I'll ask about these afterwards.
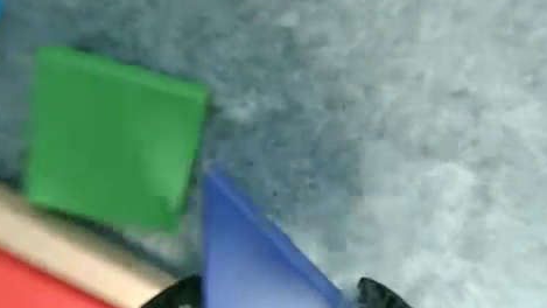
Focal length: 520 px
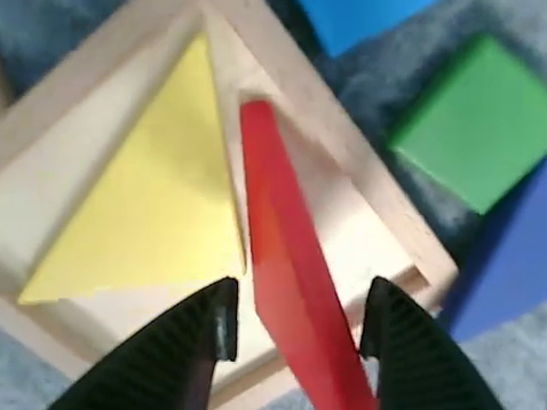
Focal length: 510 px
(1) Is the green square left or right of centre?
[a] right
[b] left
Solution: a
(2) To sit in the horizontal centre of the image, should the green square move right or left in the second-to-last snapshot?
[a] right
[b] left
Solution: a
